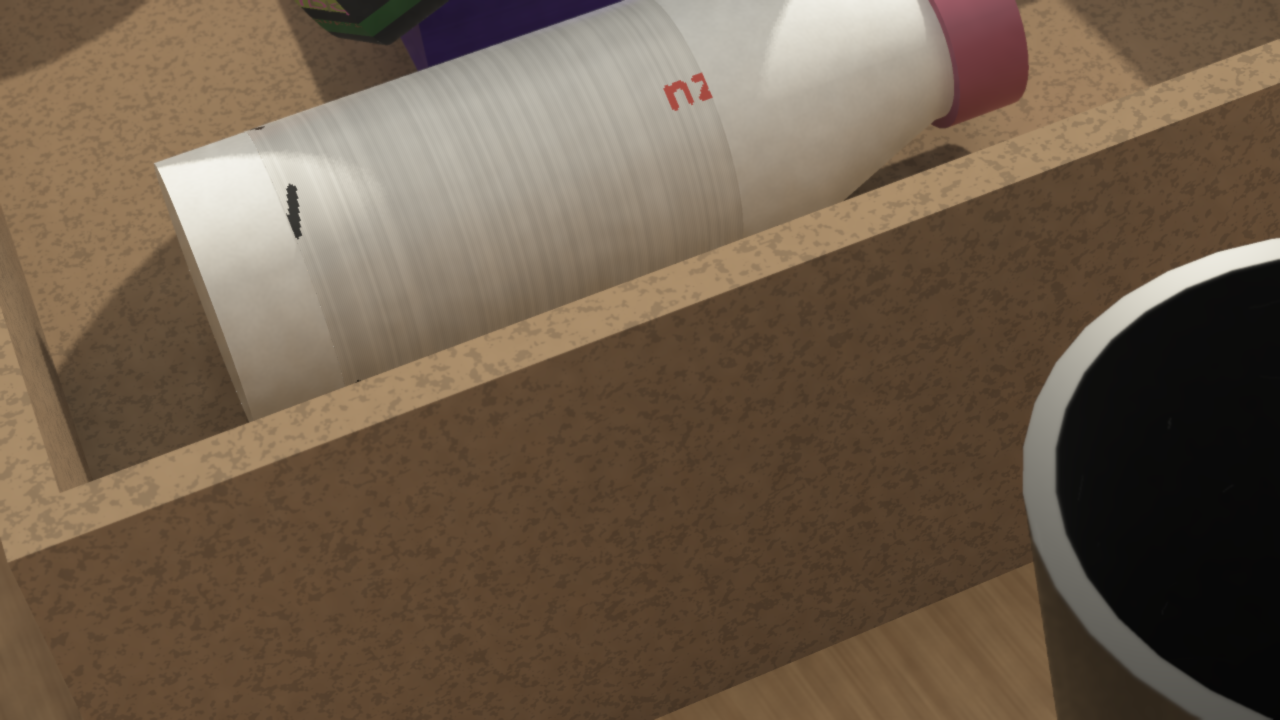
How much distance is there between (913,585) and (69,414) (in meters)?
0.143

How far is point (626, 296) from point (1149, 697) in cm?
9.8

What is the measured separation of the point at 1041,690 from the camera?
12.43 inches

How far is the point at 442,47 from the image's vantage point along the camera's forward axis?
413 mm

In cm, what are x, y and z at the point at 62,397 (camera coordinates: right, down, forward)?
(-9.5, 0.6, 36.7)

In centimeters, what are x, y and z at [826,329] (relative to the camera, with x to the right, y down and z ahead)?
(2.4, -0.4, 28.3)

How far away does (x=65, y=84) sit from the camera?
44.3cm

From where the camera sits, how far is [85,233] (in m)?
0.409

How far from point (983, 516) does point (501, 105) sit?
0.098 m

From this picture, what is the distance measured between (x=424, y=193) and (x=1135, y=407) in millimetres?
141

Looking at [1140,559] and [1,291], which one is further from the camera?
[1,291]

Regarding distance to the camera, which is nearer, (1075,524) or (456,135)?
(1075,524)

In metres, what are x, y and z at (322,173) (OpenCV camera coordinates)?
(-0.048, -0.028, 0.340)

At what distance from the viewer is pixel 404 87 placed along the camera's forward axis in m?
0.353

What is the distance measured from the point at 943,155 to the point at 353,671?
161 millimetres

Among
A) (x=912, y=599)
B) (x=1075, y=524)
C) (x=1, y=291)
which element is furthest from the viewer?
(x=912, y=599)

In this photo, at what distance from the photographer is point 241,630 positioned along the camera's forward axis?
0.903ft

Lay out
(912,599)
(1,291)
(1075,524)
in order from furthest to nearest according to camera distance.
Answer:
(912,599), (1,291), (1075,524)

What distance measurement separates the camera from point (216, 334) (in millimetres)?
365

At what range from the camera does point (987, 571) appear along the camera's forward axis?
329 millimetres

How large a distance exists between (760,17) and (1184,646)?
0.452 ft

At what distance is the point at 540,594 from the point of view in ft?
0.962
